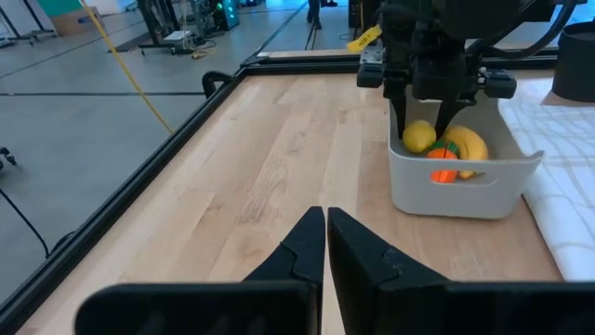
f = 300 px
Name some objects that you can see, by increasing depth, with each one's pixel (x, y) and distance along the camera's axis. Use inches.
- gray plastic bin: [494, 194], 11.5 in
- white cloth: [560, 195], 12.4 in
- black cylindrical container: [575, 70], 18.9 in
- cardboard box: [77, 21], 228.1 in

